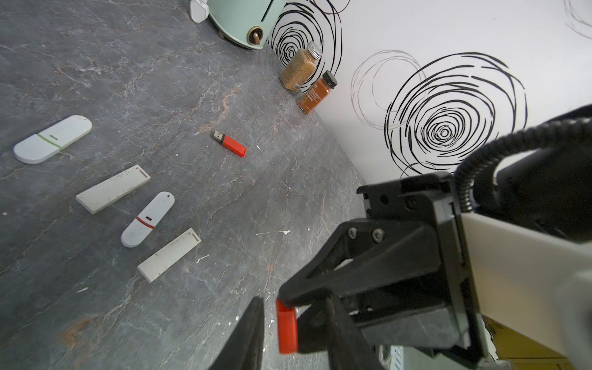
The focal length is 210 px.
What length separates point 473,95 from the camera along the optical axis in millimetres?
526

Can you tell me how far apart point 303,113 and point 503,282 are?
53.0 centimetres

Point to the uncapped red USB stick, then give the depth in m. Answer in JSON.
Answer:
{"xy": [229, 144], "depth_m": 0.315}

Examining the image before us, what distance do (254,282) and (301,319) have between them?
0.538 ft

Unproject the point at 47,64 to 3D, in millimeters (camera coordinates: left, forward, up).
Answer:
(244, 205, 114)

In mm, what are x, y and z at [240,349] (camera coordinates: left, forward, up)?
(17, 64, -47)

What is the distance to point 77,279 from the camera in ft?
0.512

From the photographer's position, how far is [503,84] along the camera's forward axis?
498 millimetres

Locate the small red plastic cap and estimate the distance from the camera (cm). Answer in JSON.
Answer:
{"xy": [285, 326], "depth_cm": 9.0}

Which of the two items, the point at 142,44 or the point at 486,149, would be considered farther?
the point at 142,44

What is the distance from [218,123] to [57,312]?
26.1 centimetres

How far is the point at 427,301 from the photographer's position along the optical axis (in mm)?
106

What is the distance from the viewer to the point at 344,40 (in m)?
0.594

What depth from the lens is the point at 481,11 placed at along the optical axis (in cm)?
46.6

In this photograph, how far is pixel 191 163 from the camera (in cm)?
26.6

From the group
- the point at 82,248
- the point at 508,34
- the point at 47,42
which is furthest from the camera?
the point at 508,34

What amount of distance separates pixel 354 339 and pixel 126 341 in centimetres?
18.7

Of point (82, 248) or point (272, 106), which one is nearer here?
point (82, 248)

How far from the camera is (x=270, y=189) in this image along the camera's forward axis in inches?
13.63
